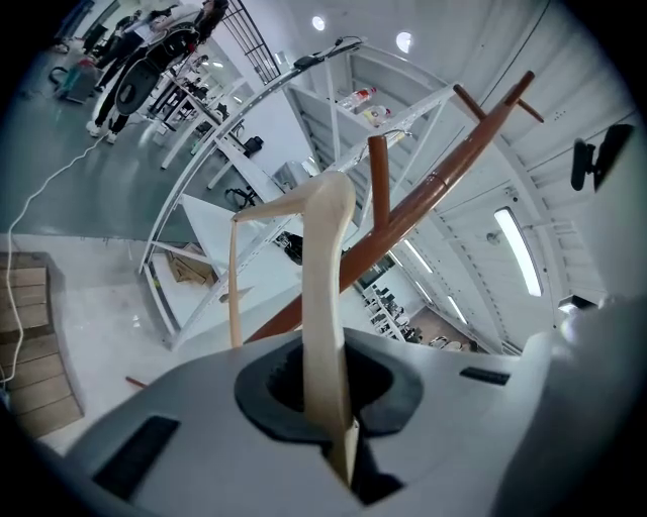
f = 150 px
Question: how far away is pixel (x=420, y=195) from the camera in this shot
(A) 30 centimetres
(B) 15 centimetres
(C) 130 centimetres
(D) 63 centimetres
Answer: B

Question: Please tell me the depth of pixel (x=241, y=286) as seen from the camera.
(A) 104 centimetres
(B) 61 centimetres
Answer: B

Question: What's the distance to pixel (x=257, y=125) from the camera position?
(A) 680 centimetres
(B) 2610 centimetres
(C) 347 centimetres
(D) 1332 centimetres
Answer: C

Question: Does pixel (x=315, y=128) or pixel (x=452, y=156) sit farther from the camera?
(A) pixel (x=452, y=156)
(B) pixel (x=315, y=128)
Answer: B

Question: camera distance: pixel (x=269, y=236) less than pixel (x=367, y=177)?
(A) Yes
(B) No
Answer: A

